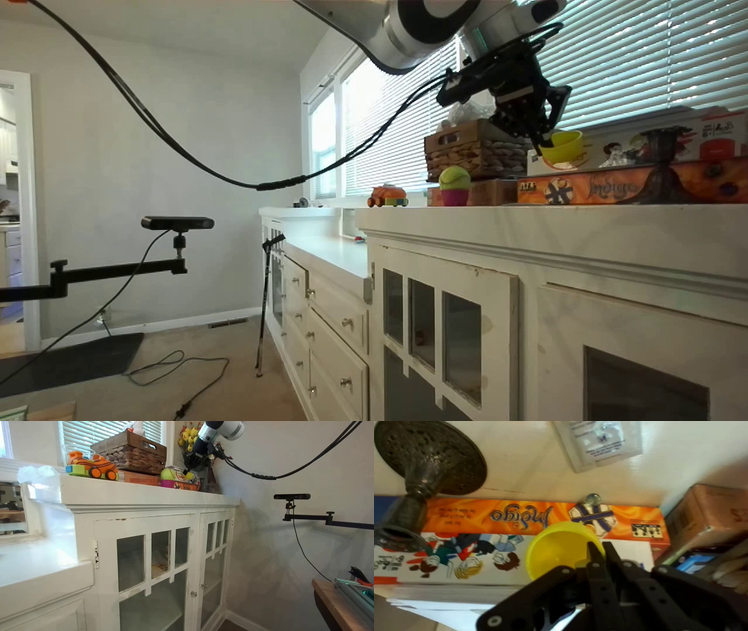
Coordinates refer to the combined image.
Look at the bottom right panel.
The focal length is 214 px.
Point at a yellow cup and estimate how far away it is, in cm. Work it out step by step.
Pixel: (561, 552)
Edges: (525, 557), (598, 538)
Size in pixels = √((598 - 525)² + (557 - 538)²) = 75 px
Real size ≈ 5.9 cm
Distance from the camera = focal length · real size / size in pixels = 214 · 5.9 / 75 = 16.8 cm
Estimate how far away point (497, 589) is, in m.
0.186
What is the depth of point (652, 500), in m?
0.248
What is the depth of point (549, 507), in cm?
24.1
